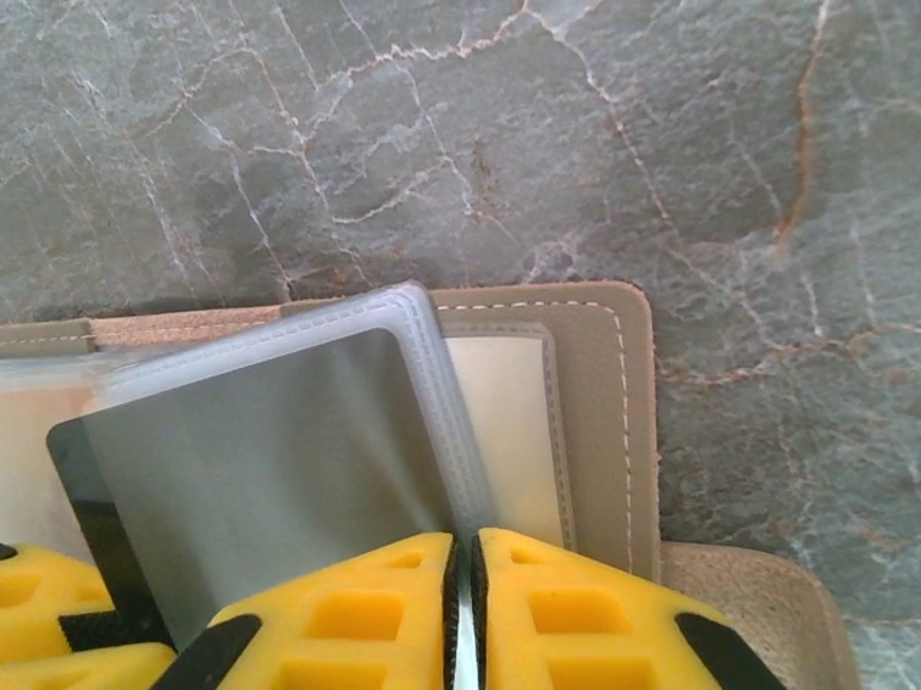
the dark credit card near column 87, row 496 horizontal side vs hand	left
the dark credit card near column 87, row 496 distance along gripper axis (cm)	1.2
